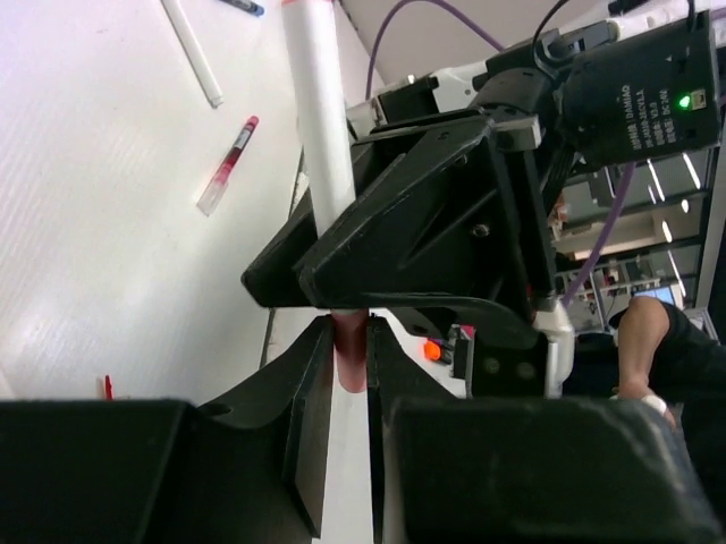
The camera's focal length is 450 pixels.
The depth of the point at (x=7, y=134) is 9.9 inches.
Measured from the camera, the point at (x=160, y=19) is 14.9 inches away.
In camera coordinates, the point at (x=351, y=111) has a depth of 22.9 inches.
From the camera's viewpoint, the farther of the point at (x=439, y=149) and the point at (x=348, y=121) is the point at (x=348, y=121).
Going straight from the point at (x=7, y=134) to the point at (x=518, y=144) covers 11.0 inches.
